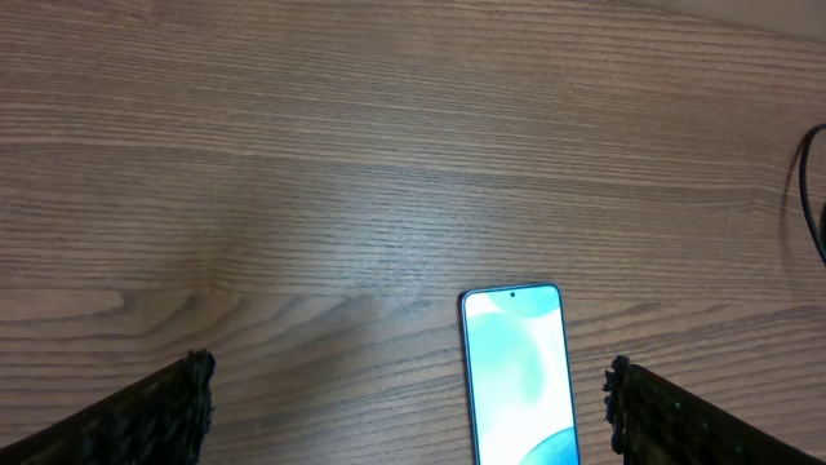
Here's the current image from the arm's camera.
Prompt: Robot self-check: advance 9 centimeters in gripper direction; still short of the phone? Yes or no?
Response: yes

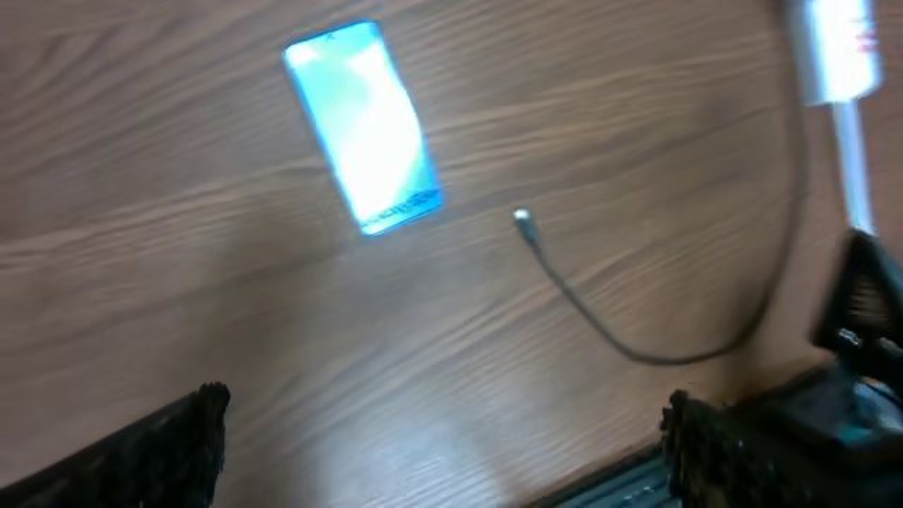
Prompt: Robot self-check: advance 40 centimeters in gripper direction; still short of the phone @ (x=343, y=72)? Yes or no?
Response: no

